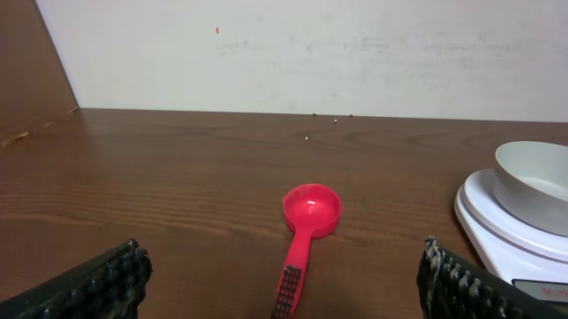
the bowl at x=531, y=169 L/R of the jaws	Right
the white scale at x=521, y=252 L/R of the jaws	Right
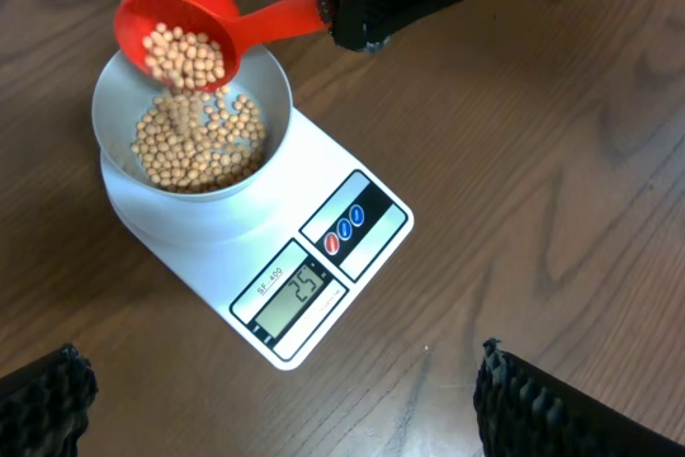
the bowl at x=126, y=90 L/R of the jaws	Left
